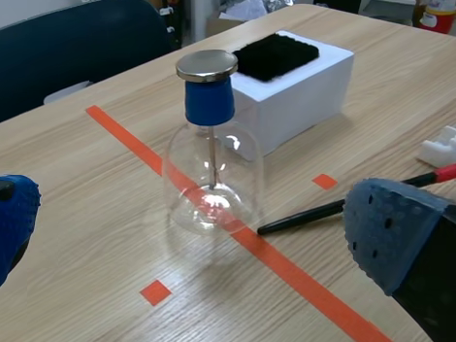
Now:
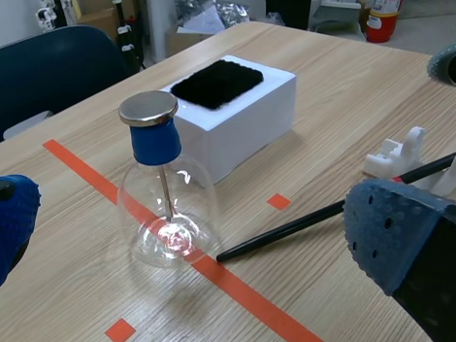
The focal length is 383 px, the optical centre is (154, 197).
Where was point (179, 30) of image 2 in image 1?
[221, 16]
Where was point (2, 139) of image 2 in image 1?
[42, 104]
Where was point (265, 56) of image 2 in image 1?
[318, 37]
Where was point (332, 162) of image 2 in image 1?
[383, 147]
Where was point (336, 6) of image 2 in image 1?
[389, 0]
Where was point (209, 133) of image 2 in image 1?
[259, 104]
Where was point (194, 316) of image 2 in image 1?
[231, 284]
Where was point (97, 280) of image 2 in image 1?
[134, 241]
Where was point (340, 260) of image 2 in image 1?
hidden
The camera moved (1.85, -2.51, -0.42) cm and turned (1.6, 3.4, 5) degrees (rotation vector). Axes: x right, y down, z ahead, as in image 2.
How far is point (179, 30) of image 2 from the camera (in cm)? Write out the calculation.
Match in image 1: (221, 16)
Lens distortion: small
With the camera's turn undone = (221, 16) rotated by (-1.6, -3.4, -5) degrees = (182, 26)
Disparity in y = 26 - 30 = -4 px, too small to triangulate
Depth: about 216.1 cm
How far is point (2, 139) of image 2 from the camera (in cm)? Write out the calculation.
Match in image 1: (42, 104)
Lens distortion: small
With the camera's turn undone = (42, 104) rotated by (-1.6, -3.4, -5) degrees = (10, 125)
Disparity in y = 125 - 139 = -14 px
Pixels from centre = 125 - 197 = -72 px
Depth = (focal length * move down - pixels from centre * move ahead) / disparity = (383 * (-2.51) - (-72) * (-0.42)) / (-14) = (-961.33 - 30.24) / (-14) = -991.57 / (-14) = 70.8 cm
